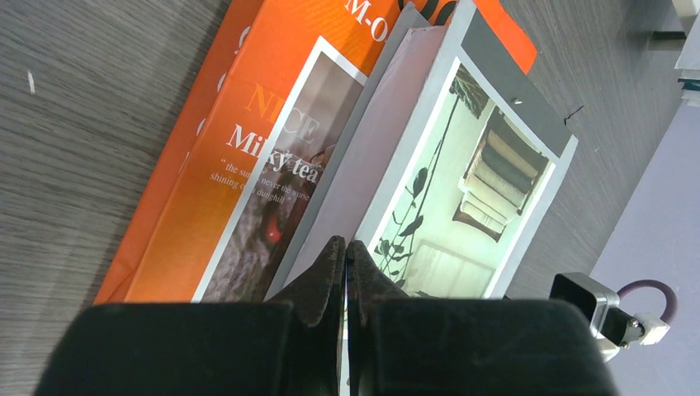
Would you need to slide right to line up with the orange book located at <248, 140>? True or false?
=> false
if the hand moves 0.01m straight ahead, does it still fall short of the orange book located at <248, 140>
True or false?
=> true
